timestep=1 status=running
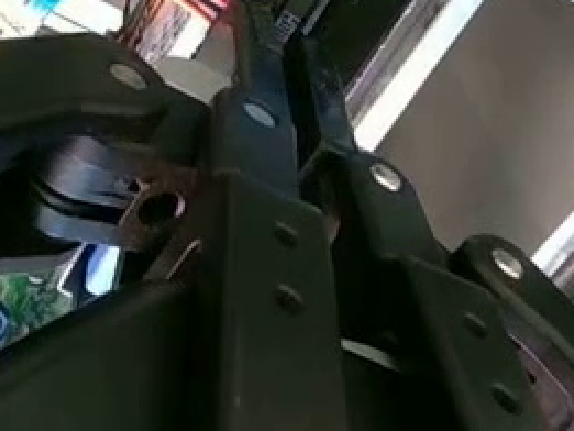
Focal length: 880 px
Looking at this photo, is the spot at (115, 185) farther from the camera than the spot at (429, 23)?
no
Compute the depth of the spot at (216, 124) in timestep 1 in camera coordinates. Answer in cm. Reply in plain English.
Approximately 11.9 centimeters.
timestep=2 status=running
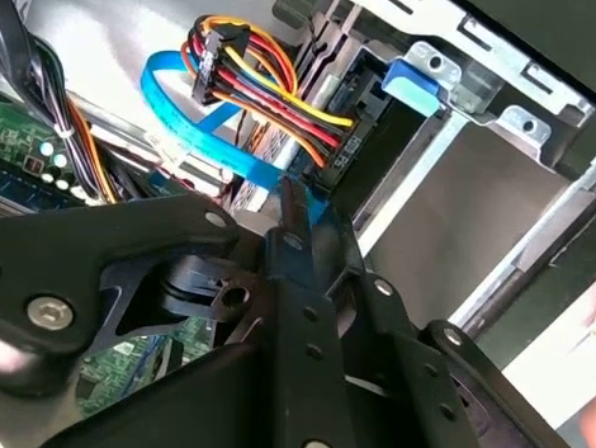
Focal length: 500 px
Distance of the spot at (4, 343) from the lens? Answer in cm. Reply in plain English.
The depth is 6.3 centimeters.
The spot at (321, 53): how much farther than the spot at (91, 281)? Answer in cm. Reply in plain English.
The spot at (321, 53) is farther by 11.7 centimeters.
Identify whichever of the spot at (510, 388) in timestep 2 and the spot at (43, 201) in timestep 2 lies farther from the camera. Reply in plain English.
It's the spot at (43, 201) in timestep 2.
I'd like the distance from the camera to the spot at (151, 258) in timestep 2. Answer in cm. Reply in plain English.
It's 9.6 centimeters away.
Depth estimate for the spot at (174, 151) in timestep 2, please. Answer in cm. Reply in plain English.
25.5 centimeters.
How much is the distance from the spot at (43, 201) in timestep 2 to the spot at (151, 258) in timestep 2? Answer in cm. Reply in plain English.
It comes to 22.8 centimeters.
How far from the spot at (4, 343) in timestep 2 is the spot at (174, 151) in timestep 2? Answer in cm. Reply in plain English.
Roughly 20.0 centimeters.
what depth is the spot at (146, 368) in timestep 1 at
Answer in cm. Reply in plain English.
Roughly 8.3 centimeters from the viewpoint.
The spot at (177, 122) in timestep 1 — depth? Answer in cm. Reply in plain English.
Somewhere near 11.9 centimeters.
